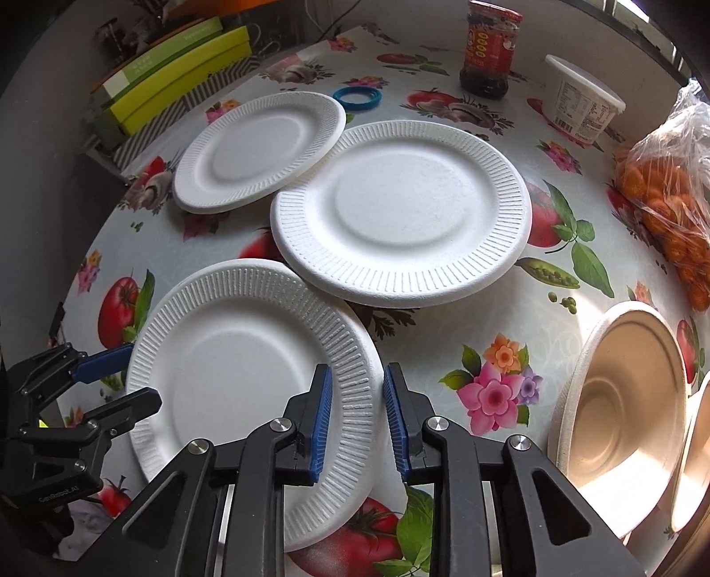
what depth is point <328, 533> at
I'd say 97 millimetres.
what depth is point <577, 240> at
I'd say 159 millimetres.
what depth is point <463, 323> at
I'd say 145 millimetres.
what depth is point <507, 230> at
I'd say 140 millimetres.
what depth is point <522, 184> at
I'd say 148 millimetres.
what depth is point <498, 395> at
I'd say 128 millimetres.
